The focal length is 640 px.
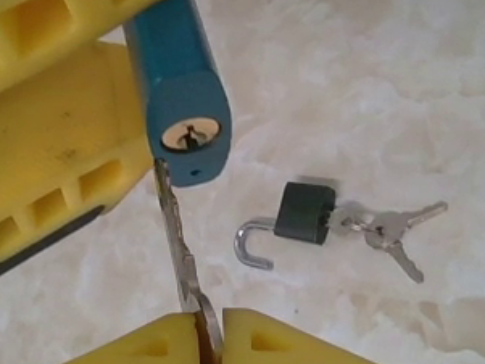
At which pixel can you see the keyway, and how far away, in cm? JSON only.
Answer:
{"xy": [194, 137], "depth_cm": 11.4}

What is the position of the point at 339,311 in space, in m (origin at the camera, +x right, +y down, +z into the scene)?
(0.049, 0.065, 0.337)

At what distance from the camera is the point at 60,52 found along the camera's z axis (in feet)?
0.32

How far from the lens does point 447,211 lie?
321 millimetres

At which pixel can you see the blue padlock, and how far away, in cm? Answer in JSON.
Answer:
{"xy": [172, 78], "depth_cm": 9.8}

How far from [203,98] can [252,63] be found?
34.3 centimetres

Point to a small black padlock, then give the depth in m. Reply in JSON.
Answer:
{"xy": [303, 211], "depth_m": 0.355}

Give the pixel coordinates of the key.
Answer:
[181, 255]

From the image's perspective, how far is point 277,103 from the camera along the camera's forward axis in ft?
1.35

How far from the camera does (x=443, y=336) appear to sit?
0.991ft

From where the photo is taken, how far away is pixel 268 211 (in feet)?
1.27

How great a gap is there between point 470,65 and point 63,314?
0.32m

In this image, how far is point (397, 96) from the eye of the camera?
36.0 cm

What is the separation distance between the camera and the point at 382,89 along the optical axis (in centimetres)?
36.8

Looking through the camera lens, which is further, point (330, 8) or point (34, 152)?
point (330, 8)

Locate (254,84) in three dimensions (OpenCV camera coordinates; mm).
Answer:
(7, -67, 432)

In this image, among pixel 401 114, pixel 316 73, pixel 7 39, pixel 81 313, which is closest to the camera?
pixel 7 39

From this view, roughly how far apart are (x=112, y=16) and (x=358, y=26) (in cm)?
31.8

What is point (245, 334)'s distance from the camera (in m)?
0.09

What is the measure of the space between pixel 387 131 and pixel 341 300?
0.10 metres

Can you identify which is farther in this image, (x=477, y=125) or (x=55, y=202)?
(x=477, y=125)
